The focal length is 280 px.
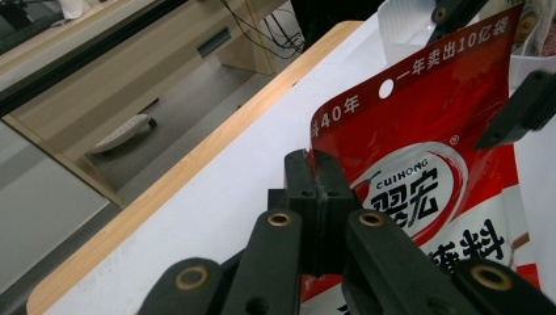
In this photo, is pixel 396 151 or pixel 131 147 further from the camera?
pixel 131 147

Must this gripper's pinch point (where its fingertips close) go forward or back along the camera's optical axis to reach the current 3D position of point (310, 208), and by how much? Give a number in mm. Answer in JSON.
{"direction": "back", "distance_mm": 33}

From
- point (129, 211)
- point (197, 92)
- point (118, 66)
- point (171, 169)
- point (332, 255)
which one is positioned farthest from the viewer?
point (197, 92)

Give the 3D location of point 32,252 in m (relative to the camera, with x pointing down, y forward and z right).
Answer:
(0.409, 1.202, -1.045)

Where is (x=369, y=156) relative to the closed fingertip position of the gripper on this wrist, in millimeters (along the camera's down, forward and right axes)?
(-7, 4, 27)

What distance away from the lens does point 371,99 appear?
10.3 centimetres

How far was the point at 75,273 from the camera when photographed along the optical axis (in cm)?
40.9

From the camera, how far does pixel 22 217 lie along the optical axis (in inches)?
44.59

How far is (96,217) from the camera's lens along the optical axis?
1.361 metres

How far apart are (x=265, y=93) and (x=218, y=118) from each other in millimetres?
1147

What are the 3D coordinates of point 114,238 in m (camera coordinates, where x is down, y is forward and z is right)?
(0.125, 0.434, -0.250)

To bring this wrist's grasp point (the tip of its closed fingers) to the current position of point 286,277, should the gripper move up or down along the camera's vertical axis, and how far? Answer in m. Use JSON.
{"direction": "down", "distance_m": 0.016}

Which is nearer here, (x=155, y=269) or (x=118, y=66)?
(x=155, y=269)

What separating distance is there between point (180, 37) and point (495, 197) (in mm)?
1443

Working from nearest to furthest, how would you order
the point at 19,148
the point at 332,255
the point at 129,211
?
the point at 332,255
the point at 129,211
the point at 19,148

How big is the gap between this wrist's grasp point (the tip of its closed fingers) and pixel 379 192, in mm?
41

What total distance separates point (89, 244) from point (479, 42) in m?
0.531

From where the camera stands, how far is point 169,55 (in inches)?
52.83

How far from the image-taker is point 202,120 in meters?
1.714

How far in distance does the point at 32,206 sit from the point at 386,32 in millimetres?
1419

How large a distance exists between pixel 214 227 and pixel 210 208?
3.3 centimetres

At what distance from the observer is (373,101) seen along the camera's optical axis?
0.103 m

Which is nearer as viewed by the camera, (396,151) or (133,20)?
(396,151)

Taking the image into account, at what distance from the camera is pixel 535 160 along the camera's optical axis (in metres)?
0.282

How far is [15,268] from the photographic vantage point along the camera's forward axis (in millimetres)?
1179

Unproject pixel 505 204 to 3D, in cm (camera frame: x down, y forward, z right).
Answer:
(2.7, 16.2, 13.1)

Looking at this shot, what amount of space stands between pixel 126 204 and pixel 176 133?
0.501m
